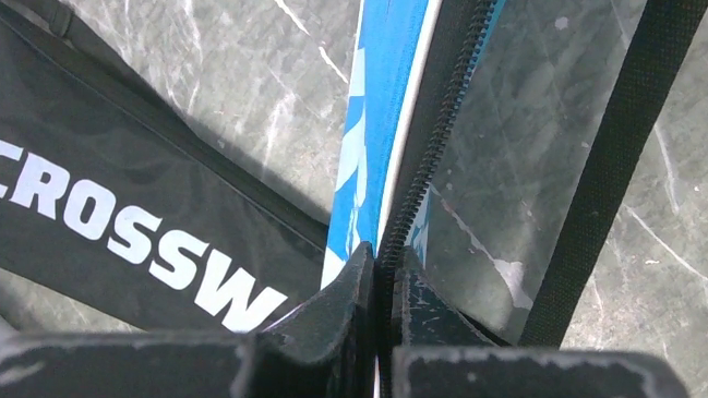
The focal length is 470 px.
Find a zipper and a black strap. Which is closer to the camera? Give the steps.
Zipper: pixel (467, 47), depth ≈ 9.7 cm
Black strap: pixel (679, 22), depth ≈ 24.2 cm
Comparison: 9.7 < 24.2
Closer: zipper
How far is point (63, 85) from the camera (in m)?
0.348
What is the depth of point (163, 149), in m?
0.327
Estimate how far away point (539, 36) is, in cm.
26.4
